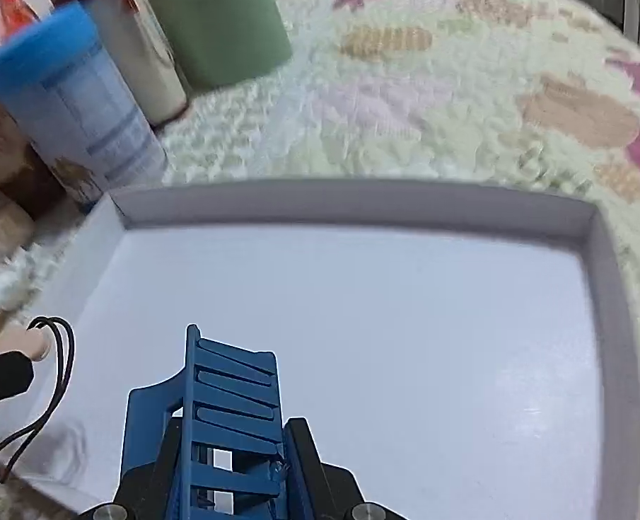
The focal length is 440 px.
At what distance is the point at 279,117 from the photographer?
0.381 meters

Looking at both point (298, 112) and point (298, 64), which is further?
point (298, 64)

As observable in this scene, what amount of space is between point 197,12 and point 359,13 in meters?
0.251

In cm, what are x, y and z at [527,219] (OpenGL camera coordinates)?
(12.3, 2.7, -23.7)

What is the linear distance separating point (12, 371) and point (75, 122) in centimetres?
21.8

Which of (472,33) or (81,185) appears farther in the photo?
(472,33)

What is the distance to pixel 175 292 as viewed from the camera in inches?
10.43

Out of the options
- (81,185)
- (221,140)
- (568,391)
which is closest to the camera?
(568,391)

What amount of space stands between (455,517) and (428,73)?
1.233 feet

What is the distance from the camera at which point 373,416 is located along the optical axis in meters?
0.192

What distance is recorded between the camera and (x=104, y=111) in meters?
0.299

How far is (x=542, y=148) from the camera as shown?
0.972 ft

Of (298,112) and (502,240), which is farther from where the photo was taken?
(298,112)

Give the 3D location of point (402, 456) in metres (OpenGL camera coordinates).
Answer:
(0.040, -0.085, -0.177)

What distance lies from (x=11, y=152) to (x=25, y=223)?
7.7cm

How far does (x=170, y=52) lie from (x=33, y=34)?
173 millimetres

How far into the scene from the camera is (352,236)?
26.6 centimetres

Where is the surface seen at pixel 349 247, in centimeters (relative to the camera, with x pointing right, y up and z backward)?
(1.8, 0.7, -26.1)

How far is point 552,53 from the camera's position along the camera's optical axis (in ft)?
1.307

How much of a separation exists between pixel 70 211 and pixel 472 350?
14.29 inches

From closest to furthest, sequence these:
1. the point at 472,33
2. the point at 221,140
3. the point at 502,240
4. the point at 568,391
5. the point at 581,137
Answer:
1. the point at 568,391
2. the point at 502,240
3. the point at 581,137
4. the point at 221,140
5. the point at 472,33

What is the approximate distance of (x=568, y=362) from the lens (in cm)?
19.0

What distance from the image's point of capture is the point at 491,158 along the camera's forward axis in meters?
0.297
